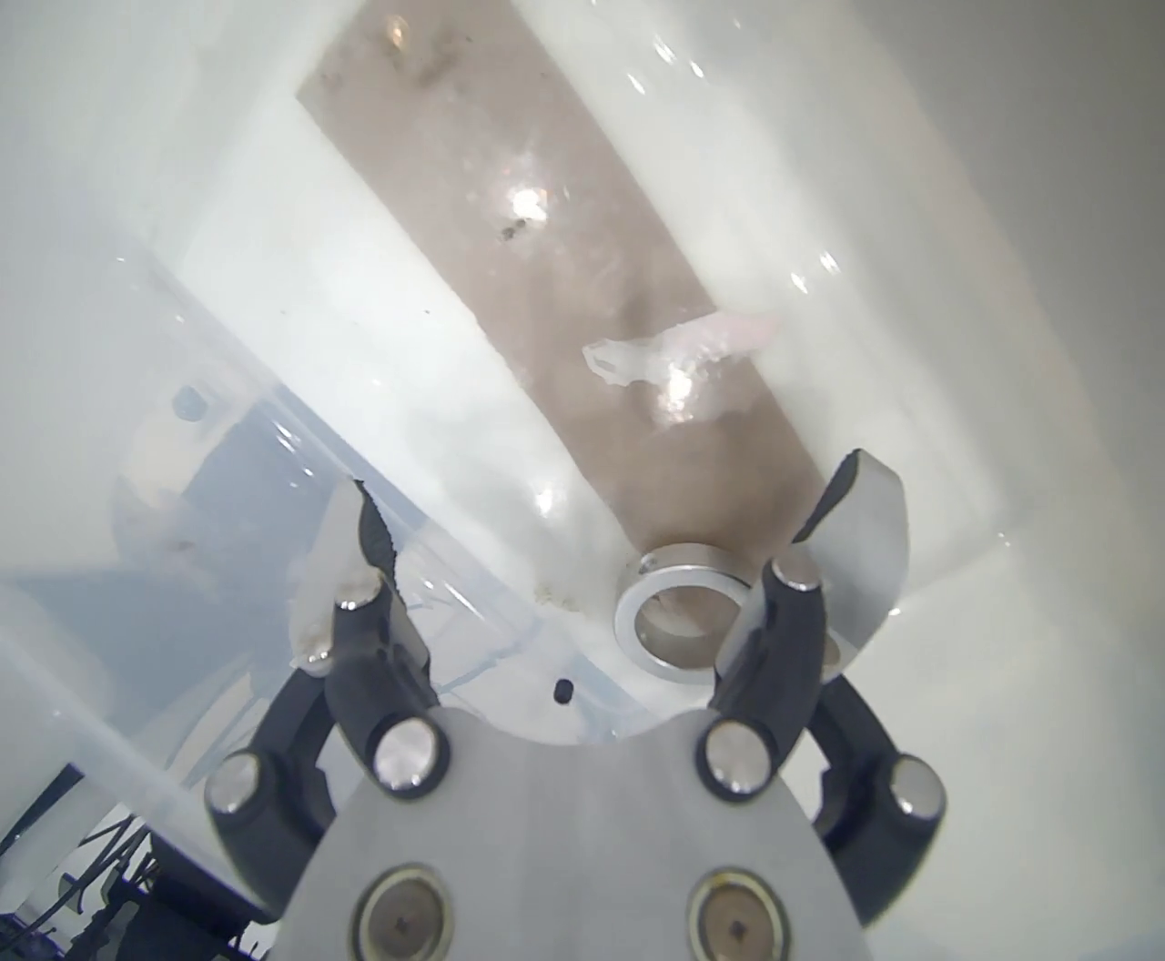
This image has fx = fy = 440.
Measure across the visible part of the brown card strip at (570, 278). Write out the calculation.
Actual span ~ 5.6 cm
Opposite edges: (490, 339), (655, 214)
Span in the image = sqrt((655 - 490)**2 + (339 - 214)**2) = 207 px
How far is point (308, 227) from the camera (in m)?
0.127
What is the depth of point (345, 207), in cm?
12.2
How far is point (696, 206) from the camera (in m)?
0.107
